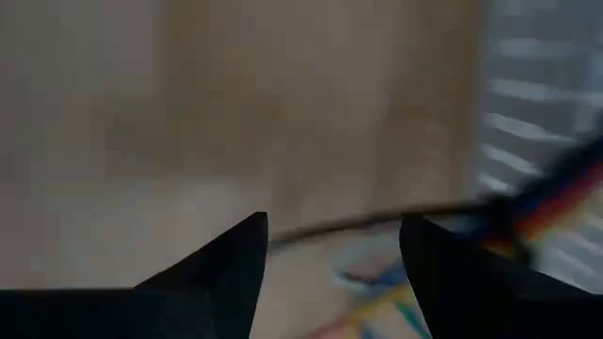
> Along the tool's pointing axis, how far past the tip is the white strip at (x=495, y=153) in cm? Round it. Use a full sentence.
Only counting the approach direction, the white strip at (x=495, y=153) is forward of the fingertip plane by 7cm.
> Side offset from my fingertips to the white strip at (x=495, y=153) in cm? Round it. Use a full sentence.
Lining my fingers up with the white strip at (x=495, y=153) takes a sideways move of 10cm to the right.
